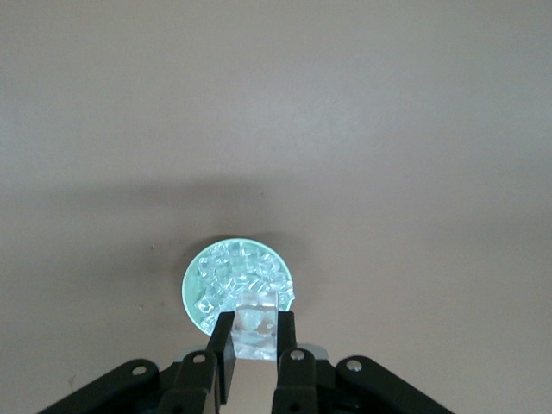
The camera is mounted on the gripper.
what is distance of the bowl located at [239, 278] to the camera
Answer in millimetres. That's 418 mm.
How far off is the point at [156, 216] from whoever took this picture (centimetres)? Close to 43.5 cm.
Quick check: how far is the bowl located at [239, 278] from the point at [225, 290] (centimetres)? The distance is about 2.3 cm.
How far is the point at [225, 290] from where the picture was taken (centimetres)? 41.8 cm.
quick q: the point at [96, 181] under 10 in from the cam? no
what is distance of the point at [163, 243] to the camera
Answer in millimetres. Somewhere near 442 mm.
